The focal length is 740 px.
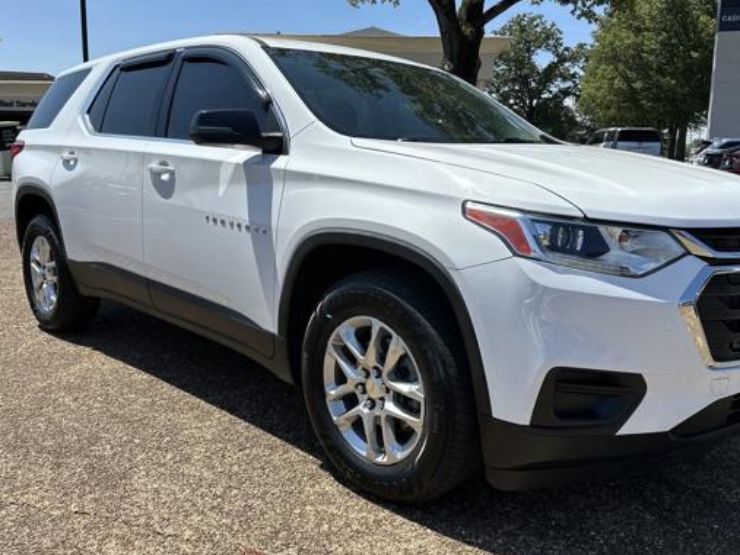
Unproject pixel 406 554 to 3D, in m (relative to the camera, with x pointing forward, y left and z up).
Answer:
(2.53, -0.12, -0.94)

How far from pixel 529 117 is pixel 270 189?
177 ft

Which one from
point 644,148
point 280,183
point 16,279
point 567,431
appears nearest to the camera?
point 567,431

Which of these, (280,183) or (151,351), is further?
(151,351)

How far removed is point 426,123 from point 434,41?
2751 cm

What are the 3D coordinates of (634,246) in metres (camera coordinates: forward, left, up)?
(2.23, -0.81, 0.10)

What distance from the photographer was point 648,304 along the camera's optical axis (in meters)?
2.18

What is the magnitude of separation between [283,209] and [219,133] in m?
0.40

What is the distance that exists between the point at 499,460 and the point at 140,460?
1615 mm

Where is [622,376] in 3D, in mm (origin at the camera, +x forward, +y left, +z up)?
(2238, -772, -301)

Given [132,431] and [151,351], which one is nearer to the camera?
[132,431]

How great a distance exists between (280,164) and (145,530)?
1.48 m

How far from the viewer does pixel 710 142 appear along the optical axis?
26152 mm

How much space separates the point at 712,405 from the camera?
7.70 ft

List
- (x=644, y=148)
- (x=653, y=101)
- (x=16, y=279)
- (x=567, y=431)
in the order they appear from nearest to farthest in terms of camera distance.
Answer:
(x=567, y=431), (x=16, y=279), (x=644, y=148), (x=653, y=101)

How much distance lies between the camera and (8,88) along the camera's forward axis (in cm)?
4250

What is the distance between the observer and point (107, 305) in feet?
19.4

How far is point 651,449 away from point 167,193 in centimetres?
252

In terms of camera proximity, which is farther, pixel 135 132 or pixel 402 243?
pixel 135 132

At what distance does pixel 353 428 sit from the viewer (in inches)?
115

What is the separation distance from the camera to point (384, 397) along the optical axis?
108 inches

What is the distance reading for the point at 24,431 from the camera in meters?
3.49

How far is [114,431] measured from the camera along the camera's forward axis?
11.4 feet
